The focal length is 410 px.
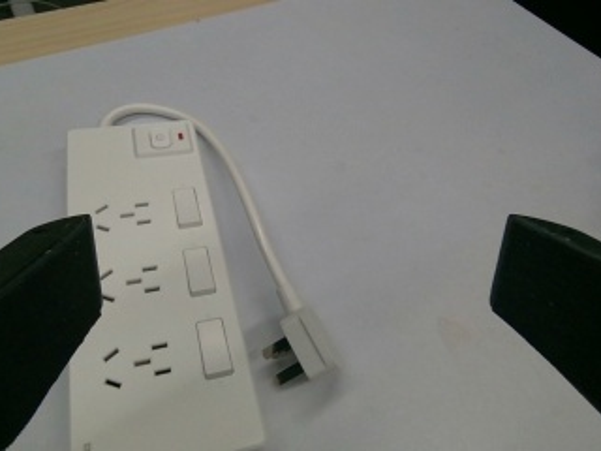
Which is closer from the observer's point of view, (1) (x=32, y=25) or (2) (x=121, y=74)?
(2) (x=121, y=74)

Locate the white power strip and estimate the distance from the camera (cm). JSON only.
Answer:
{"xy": [154, 282], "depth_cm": 21.5}

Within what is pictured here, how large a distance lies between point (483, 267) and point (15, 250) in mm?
288

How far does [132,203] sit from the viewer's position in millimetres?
239

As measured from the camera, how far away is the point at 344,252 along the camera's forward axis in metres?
0.277

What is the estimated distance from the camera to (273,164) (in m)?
0.307

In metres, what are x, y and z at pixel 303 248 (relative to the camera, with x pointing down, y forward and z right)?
(0.016, 0.272, 0.001)

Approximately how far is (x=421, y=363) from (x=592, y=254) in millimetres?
188

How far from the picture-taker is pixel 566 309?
0.261 feet

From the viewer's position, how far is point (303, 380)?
22.6 centimetres

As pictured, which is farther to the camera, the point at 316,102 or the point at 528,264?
the point at 316,102

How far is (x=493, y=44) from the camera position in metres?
0.471

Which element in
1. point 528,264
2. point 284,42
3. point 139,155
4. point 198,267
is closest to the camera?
point 528,264

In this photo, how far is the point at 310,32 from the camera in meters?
0.413

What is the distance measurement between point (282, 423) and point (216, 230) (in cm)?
11.2

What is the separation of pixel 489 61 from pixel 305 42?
20.2 cm

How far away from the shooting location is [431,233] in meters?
0.302

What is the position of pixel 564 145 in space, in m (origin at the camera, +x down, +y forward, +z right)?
(-0.073, 0.393, 0.242)
